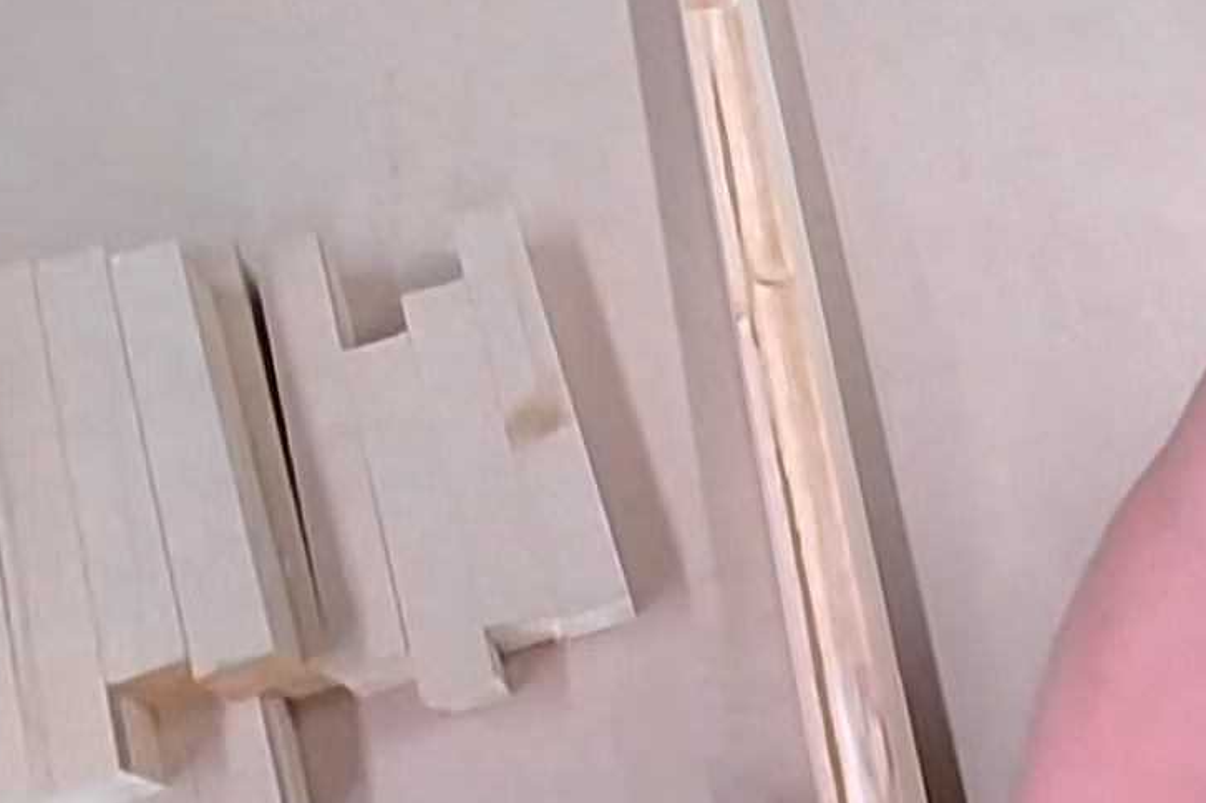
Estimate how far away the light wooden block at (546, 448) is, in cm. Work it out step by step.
Opposite edges: (476, 212), (597, 630)
True size ≈ 19.7 cm
Size in pixels = √((597 - 476)² + (630 - 212)²) = 435 px
Focal length ≈ 1300 px
Depth = focal length · true size / size in pixels = 1300 · 19.7 / 435 = 58.9 cm
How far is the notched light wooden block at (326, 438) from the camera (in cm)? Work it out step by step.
Opposite edges: (295, 237), (365, 695)
True size ≈ 20.5 cm
Size in pixels = √((365 - 295)² + (695 - 237)²) = 463 px
Depth = focal length · true size / size in pixels = 1300 · 20.5 / 463 = 57.6 cm
